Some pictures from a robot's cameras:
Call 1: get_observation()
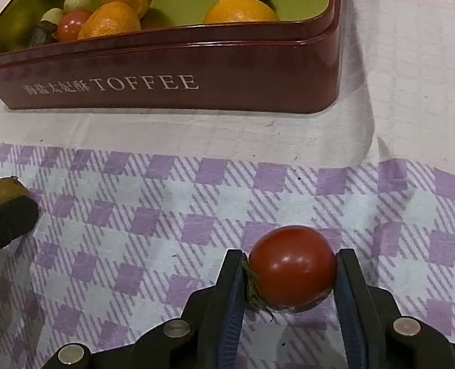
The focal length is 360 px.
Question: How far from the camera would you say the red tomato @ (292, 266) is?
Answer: Approximately 106 millimetres

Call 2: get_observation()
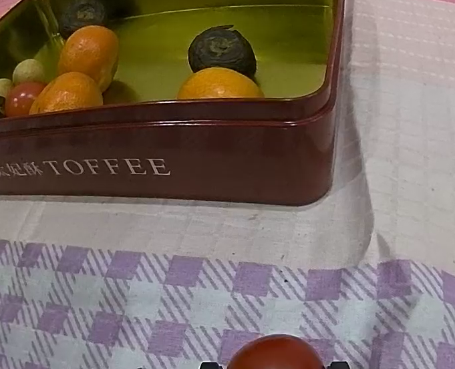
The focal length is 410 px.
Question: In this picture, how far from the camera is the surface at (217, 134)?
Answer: Approximately 140 millimetres

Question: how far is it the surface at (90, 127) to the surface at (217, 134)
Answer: Approximately 49 millimetres

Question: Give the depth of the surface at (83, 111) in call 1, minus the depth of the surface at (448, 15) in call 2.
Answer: -54 millimetres

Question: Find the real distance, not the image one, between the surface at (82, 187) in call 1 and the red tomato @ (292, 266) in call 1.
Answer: Approximately 117 millimetres

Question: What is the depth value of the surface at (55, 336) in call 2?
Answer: Approximately 143 millimetres

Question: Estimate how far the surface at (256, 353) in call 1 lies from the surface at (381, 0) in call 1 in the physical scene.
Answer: Approximately 201 millimetres

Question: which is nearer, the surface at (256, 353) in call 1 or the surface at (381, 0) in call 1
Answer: The surface at (256, 353) in call 1

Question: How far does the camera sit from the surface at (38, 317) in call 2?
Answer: Approximately 150 millimetres

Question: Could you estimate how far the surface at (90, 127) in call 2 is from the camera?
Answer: Approximately 148 millimetres

